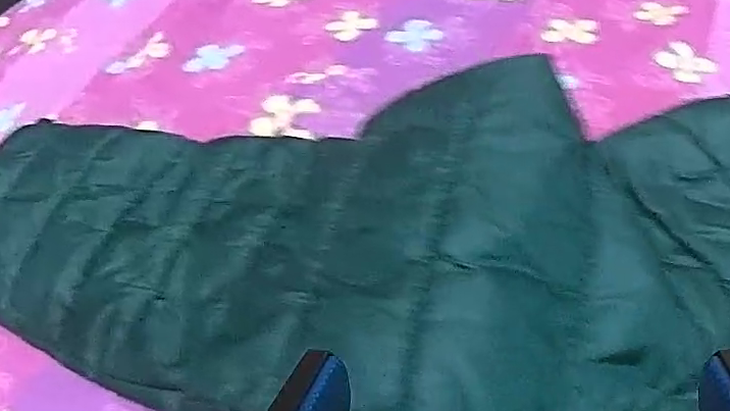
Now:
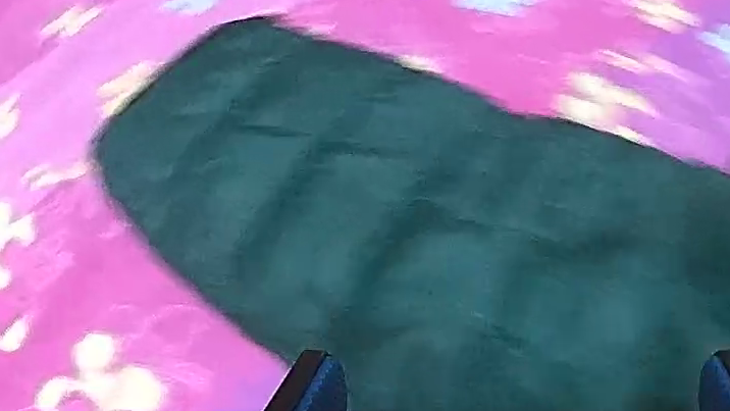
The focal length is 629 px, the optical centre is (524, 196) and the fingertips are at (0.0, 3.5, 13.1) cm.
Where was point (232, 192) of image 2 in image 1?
[8, 247]
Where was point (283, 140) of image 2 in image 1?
[38, 203]
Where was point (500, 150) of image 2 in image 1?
[178, 171]
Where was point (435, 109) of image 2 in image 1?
[144, 154]
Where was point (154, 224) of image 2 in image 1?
out of view
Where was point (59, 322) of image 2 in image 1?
out of view
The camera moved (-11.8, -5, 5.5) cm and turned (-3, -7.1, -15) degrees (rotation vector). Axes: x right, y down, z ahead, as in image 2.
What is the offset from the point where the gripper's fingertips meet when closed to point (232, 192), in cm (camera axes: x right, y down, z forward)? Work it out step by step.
In image 1: (8, 247)
Lens distortion: too large to triangulate
Depth ≈ 20.9 cm
Right of the camera ≈ -10.5 cm
Down from the camera ≈ -0.2 cm
From the fingertips = (right, down, depth) - fingertips = (-10.5, -0.2, 20.9) - (0.0, 3.5, 13.1) = (-10.5, -3.7, 7.8) cm
Between the fingers? no
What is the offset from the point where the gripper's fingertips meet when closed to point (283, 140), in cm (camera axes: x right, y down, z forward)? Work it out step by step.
In image 1: (38, 203)
Lens distortion: too large to triangulate
Depth ≈ 22.6 cm
Right of the camera ≈ -9.2 cm
Down from the camera ≈ -2.1 cm
From the fingertips = (right, down, depth) - fingertips = (-9.2, -2.1, 22.6) - (0.0, 3.5, 13.1) = (-9.2, -5.6, 9.5) cm
Between the fingers? no
